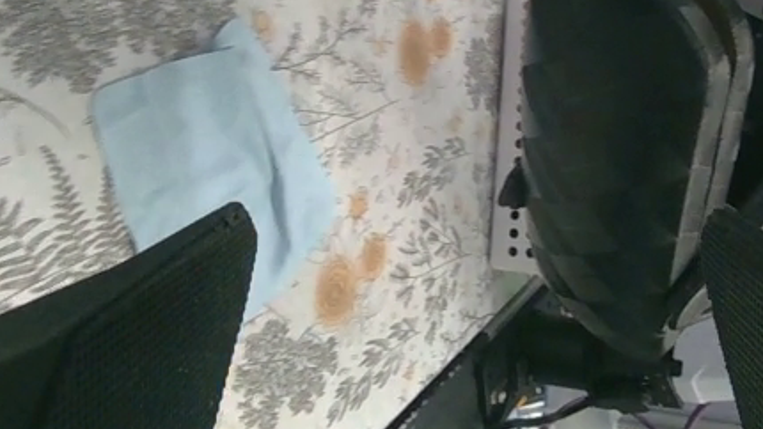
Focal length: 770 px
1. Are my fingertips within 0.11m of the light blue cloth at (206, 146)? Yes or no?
no
